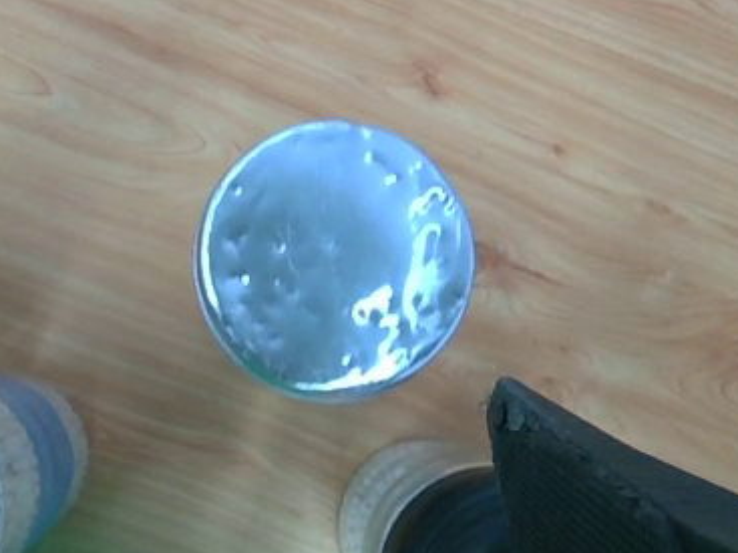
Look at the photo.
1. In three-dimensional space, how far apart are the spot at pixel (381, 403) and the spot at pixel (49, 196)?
Just about 0.146 m.
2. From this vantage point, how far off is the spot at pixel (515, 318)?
Estimated at 0.336 m.
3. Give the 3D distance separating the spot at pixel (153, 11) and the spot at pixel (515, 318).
Estimated: 0.182 m.
